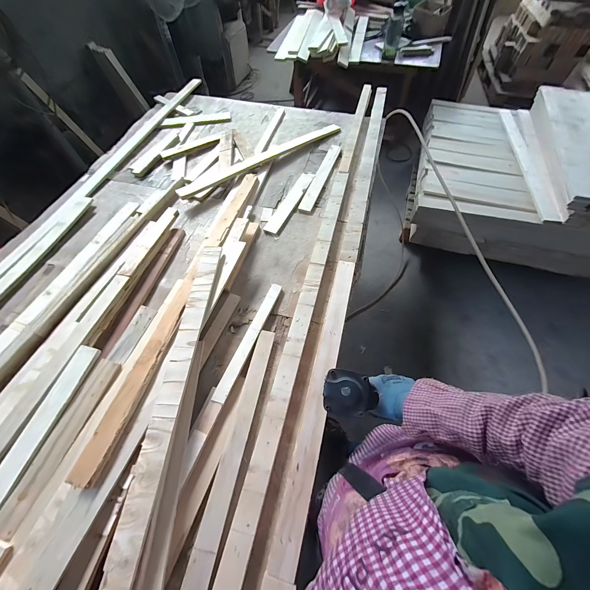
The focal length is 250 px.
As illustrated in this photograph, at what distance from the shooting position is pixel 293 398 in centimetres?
64.2

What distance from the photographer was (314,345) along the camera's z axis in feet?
2.34

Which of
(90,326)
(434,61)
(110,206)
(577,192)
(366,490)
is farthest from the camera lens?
(434,61)

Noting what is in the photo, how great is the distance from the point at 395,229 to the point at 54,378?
5.639ft

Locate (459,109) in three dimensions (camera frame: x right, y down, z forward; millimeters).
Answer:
(1073, -1210, 1627)

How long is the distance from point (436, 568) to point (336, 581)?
0.10 m

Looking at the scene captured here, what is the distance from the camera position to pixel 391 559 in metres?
0.20

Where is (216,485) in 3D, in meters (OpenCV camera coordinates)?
(-0.165, 0.402, 0.525)

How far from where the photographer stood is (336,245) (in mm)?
883

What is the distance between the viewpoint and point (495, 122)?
1.56 meters

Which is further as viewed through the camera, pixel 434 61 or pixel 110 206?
pixel 434 61

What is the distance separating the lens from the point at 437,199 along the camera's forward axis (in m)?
1.25

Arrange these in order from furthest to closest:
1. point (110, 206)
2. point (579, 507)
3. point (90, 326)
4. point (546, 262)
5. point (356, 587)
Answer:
point (546, 262), point (110, 206), point (90, 326), point (356, 587), point (579, 507)

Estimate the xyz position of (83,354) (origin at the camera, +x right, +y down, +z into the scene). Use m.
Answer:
(-0.547, 0.154, 0.645)

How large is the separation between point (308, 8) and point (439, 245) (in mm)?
2120

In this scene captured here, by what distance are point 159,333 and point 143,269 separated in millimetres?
280

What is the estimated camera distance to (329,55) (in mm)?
1570

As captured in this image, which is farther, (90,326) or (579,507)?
(90,326)

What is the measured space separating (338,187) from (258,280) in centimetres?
50.5

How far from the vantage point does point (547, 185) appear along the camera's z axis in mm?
1267

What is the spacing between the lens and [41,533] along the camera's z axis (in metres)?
0.47

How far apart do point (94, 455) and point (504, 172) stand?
2.02m

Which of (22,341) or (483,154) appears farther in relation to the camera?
(483,154)
